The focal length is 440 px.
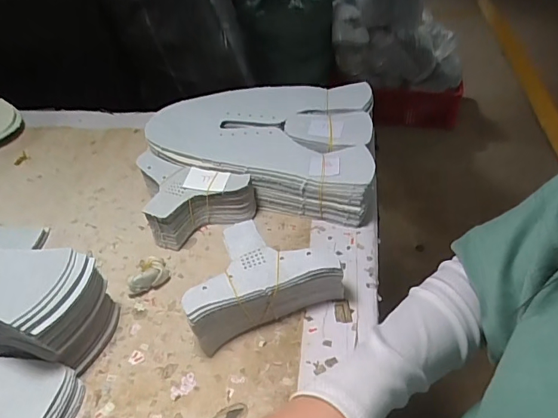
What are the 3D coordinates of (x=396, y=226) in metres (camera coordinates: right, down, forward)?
(0.402, 0.060, 1.507)

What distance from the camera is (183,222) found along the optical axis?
44.8 cm

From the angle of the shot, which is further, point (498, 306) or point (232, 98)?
point (232, 98)

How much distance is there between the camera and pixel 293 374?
1.166 feet

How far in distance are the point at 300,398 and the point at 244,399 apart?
0.085 m

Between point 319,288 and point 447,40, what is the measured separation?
1.827 metres

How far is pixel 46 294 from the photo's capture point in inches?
12.79

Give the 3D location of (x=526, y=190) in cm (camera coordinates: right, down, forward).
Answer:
(112.0, -8.5, 200.1)

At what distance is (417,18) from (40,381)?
1831 mm

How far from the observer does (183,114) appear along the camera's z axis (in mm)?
550

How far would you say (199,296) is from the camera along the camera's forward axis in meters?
0.347

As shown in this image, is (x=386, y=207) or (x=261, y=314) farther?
(x=386, y=207)

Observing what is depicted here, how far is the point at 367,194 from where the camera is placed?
1.421 ft

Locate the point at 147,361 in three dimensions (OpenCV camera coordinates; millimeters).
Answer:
(-110, 128, 370)

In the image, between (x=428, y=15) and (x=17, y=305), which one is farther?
(x=428, y=15)

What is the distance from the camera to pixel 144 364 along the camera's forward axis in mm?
369

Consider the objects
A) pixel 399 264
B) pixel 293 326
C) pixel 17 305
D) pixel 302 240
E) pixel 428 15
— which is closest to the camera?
pixel 17 305

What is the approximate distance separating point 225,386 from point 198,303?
0.232 feet

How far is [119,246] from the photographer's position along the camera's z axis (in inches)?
18.44

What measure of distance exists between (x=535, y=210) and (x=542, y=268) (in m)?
0.054

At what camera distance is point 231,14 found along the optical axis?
211.1cm

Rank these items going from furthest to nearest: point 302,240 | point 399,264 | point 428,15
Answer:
point 428,15, point 399,264, point 302,240

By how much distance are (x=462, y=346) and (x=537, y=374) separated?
0.423ft
